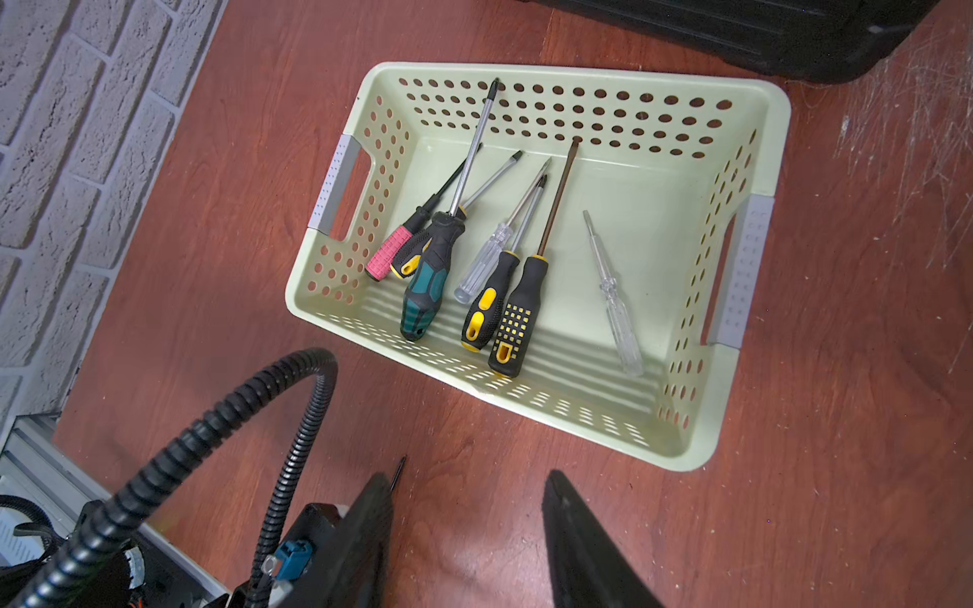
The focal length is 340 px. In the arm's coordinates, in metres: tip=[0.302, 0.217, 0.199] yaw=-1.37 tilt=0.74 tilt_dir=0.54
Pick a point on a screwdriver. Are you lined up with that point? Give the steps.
Screwdriver: pixel (522, 309)
Where the gripper would land, going straight down: (544, 425)
Error right in the image: about -0.012 m
Error up in the image: about 0.082 m
Image right, in the arm's axes = (cos(yaw), sin(yaw)) = (cos(-1.37), sin(-1.37)) = (0.199, -0.980)
Image up, in the arm's axes = (-sin(yaw), cos(yaw)) = (0.980, 0.199)
Move = error right * image right + error up * image up = -0.012 * (0.199, -0.980) + 0.082 * (0.980, 0.199) = (0.078, 0.028) m
Goal = tip + move = (0.302, 0.217) + (0.078, 0.028) = (0.380, 0.245) m
Length of the move = sqrt(0.078^2 + 0.028^2) = 0.083 m
Lined up (within 0.02 m)? 0.083 >= 0.02, so no
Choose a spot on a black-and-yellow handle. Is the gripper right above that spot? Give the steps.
Black-and-yellow handle: pixel (484, 313)
Where the gripper would land, going straight down: (544, 425)
Error right in the image: about -0.043 m
Error up in the image: about 0.081 m
Image right, in the arm's axes = (cos(yaw), sin(yaw)) = (cos(-1.37), sin(-1.37)) = (0.199, -0.980)
Image up, in the arm's axes = (-sin(yaw), cos(yaw)) = (0.980, 0.199)
Move = error right * image right + error up * image up = -0.043 * (0.199, -0.980) + 0.081 * (0.980, 0.199) = (0.071, 0.058) m
Goal = tip + move = (0.302, 0.217) + (0.071, 0.058) = (0.373, 0.275) m
Length of the move = sqrt(0.071^2 + 0.058^2) = 0.092 m
Lined up (within 0.02 m)? 0.092 >= 0.02, so no
